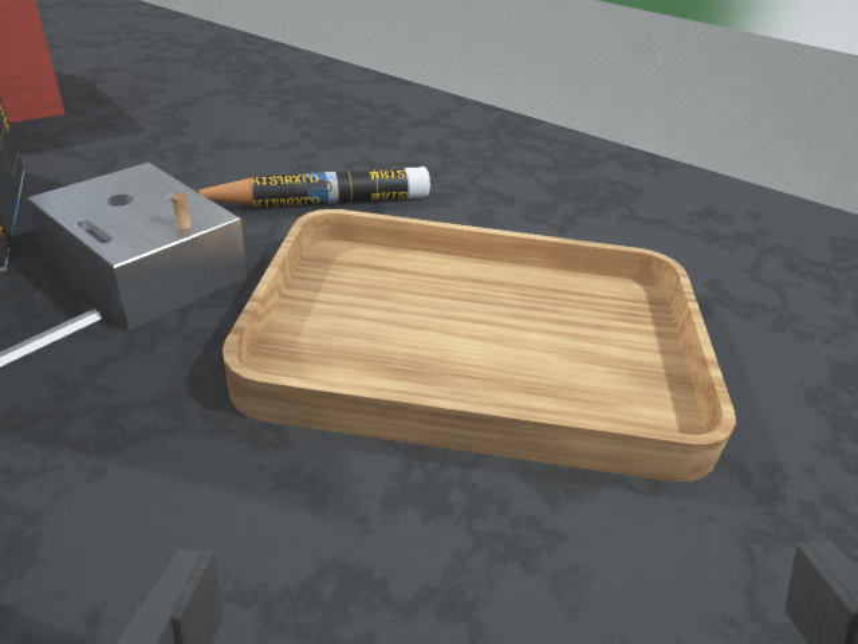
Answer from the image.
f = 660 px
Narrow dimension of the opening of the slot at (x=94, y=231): 5 mm
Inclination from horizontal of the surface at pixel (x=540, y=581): 0 deg
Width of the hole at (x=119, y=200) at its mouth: 11 mm
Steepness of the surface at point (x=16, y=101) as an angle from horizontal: 90 deg
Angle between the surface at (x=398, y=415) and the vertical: 0 deg
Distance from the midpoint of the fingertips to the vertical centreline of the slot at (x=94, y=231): 232 mm
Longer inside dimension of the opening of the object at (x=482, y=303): 181 mm
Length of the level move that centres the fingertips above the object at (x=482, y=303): 157 mm
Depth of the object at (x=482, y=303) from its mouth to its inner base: 16 mm
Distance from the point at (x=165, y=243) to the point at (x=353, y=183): 126 mm
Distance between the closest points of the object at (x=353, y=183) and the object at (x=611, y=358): 37 mm
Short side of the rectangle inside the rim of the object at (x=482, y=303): 121 mm
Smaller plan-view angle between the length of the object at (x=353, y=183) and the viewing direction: 71 deg
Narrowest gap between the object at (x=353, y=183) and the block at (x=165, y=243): 14 mm
